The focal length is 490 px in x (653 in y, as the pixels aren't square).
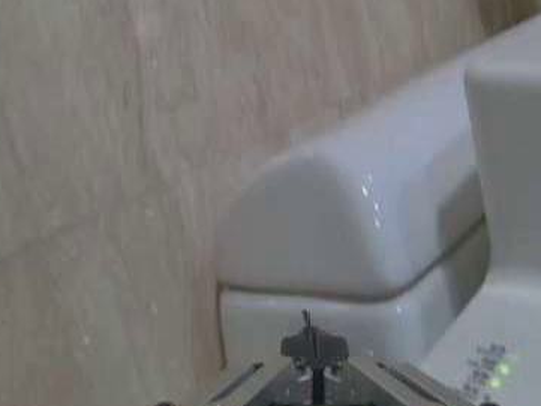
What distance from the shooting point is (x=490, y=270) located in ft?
0.923

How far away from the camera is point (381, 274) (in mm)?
308

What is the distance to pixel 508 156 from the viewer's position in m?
0.255

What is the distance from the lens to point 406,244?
12.22 inches

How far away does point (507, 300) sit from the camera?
258 millimetres

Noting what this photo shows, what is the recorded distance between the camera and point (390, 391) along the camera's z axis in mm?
146

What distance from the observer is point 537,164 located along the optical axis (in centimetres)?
24.5

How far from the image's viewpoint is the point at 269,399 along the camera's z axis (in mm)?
152
